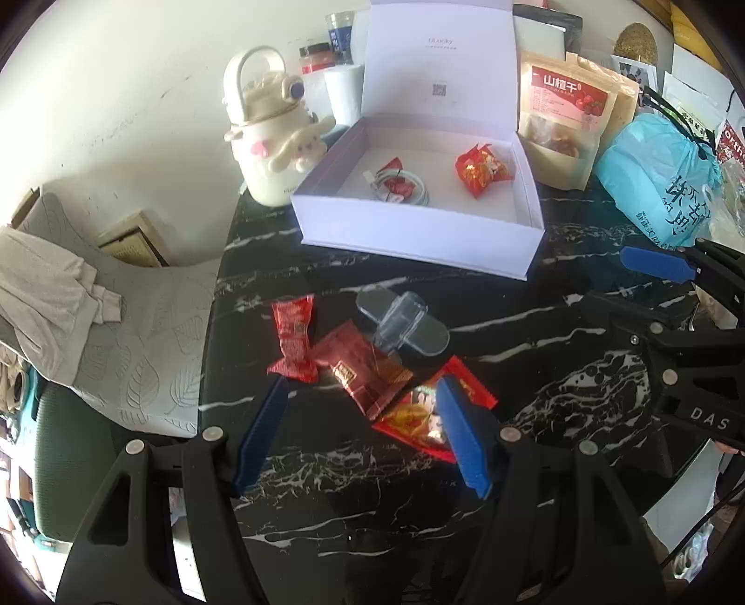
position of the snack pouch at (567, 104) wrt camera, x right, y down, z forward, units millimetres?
243, -231, 213
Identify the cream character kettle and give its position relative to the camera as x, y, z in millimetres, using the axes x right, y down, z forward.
-89, -160, 238
